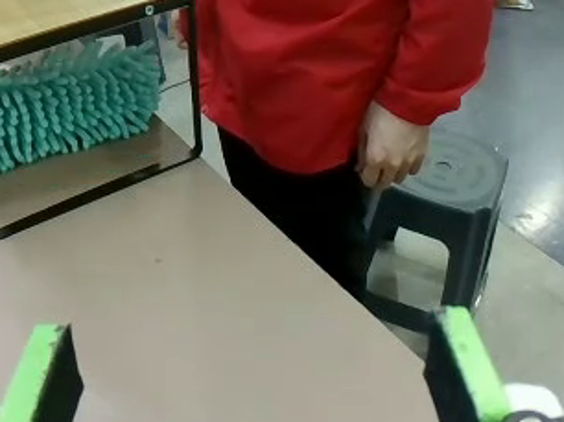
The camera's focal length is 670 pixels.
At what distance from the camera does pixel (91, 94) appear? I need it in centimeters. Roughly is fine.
Its depth is about 58 centimeters.

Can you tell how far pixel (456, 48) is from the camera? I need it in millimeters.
That's 586 millimeters.

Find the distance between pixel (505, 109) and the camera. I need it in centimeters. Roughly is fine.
221 centimeters from the camera.

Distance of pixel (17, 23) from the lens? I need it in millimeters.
446 millimeters, roughly.

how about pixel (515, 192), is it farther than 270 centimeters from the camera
no

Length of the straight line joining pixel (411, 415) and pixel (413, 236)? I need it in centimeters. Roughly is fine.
About 127 centimeters apart.

